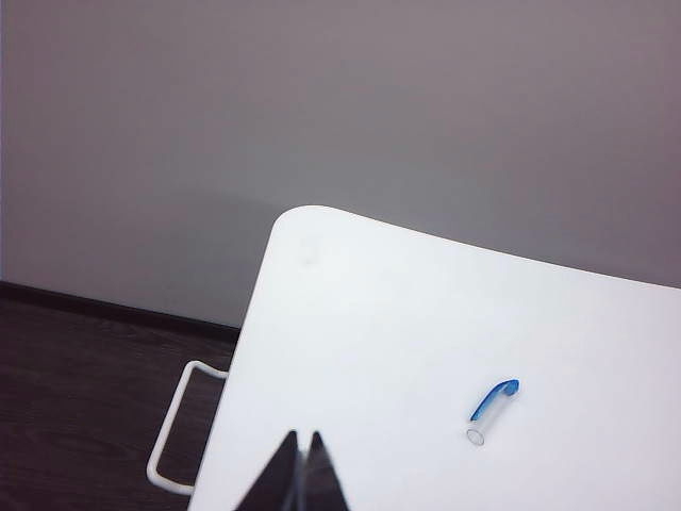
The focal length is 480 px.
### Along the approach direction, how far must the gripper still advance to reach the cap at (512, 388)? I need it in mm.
200 mm

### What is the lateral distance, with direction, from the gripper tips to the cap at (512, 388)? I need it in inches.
5.0 in to the right

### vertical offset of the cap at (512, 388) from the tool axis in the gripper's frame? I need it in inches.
6.9 in down

